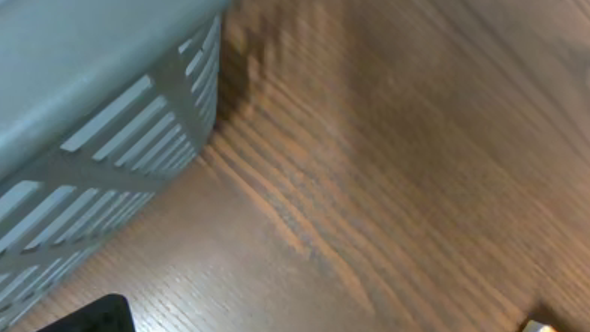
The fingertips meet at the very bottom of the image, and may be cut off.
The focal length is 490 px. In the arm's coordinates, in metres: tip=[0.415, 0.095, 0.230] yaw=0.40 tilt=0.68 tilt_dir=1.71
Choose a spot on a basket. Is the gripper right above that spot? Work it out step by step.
Basket: pixel (62, 17)
Spot straight below the gripper: (288, 270)
Error right in the image ≈ -0.053 m
Error up in the image ≈ 0.051 m
Image right, in the arm's axes = (cos(yaw), sin(yaw)) = (cos(0.40), sin(0.40)) = (0.921, 0.389)
Image up, in the arm's axes = (-sin(yaw), cos(yaw)) = (-0.389, 0.921)
Move = error right × image right + error up × image up = -0.053 × (0.921, 0.389) + 0.051 × (-0.389, 0.921) = (-0.069, 0.026) m
Target = tip + move = (0.415, 0.095) + (-0.069, 0.026) = (0.346, 0.121) m
Length of the move = √((-0.069)² + 0.026²) = 0.074 m
Lined up (within 0.02 m)? 0.074 ≥ 0.02, so no
